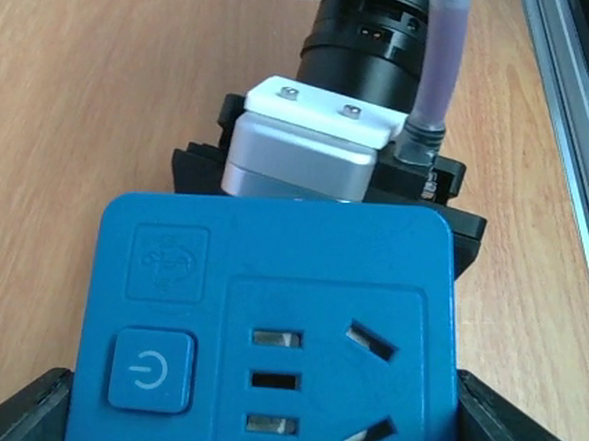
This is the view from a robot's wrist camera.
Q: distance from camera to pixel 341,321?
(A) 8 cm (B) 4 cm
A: A
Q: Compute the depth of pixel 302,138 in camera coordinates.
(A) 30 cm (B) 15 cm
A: B
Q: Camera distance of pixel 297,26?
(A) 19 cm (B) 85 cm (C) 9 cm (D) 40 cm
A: D
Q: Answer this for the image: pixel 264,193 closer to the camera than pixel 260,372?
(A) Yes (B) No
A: B
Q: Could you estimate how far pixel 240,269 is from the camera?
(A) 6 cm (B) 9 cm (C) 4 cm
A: B
